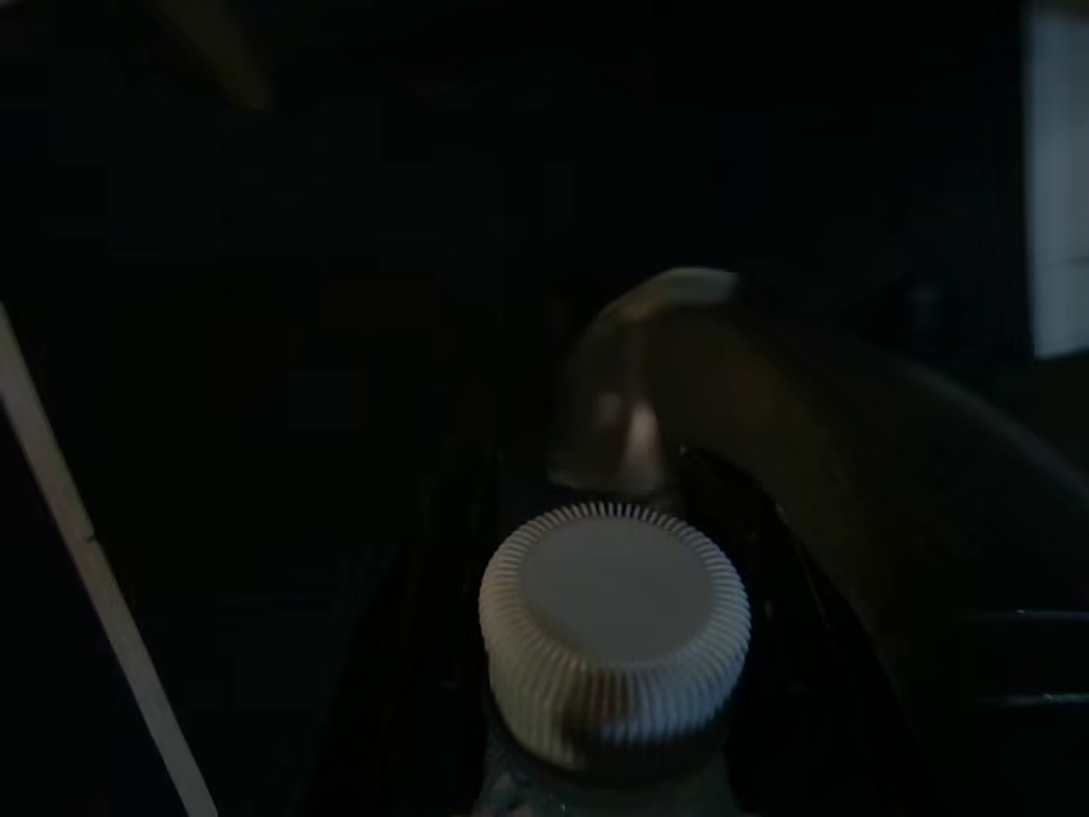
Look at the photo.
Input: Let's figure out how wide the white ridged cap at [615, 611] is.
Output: 28 millimeters
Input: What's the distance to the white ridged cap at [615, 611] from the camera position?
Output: 69 millimeters
